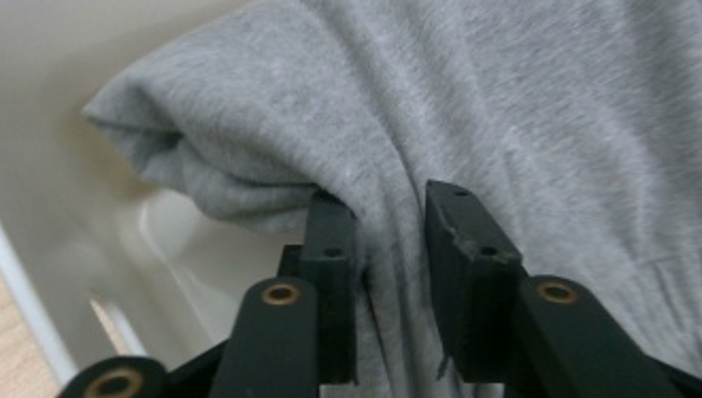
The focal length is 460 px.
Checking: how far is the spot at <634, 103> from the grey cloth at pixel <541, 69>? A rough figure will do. About 4cm, straight-line.
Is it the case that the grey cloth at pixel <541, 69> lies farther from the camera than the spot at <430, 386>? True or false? True.
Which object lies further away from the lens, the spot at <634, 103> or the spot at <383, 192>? My answer is the spot at <634, 103>.
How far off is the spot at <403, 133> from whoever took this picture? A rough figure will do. Roughly 11cm from the viewpoint.
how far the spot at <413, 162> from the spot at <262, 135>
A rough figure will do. Close to 4cm.
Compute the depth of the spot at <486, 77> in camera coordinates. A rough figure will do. Around 14cm.
